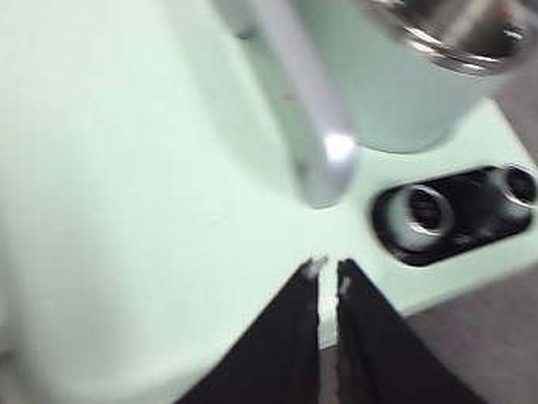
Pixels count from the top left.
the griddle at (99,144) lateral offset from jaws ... Left by 0.102m.
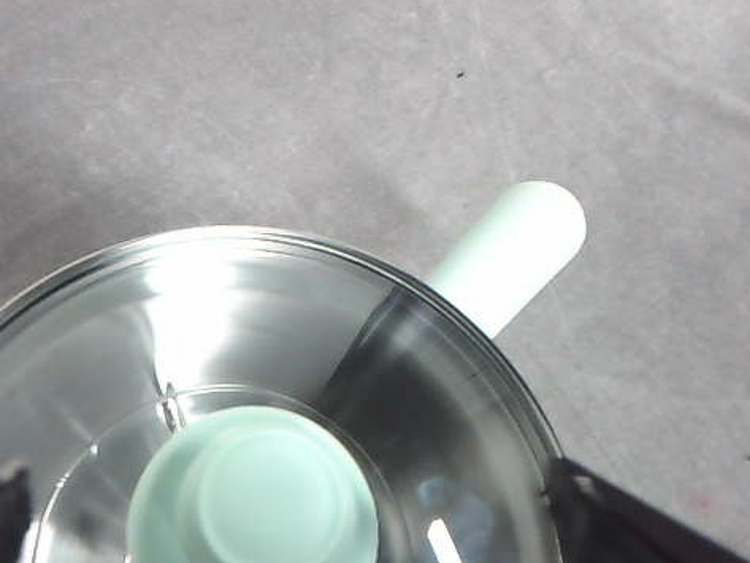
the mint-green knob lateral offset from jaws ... Left by 0.007m.
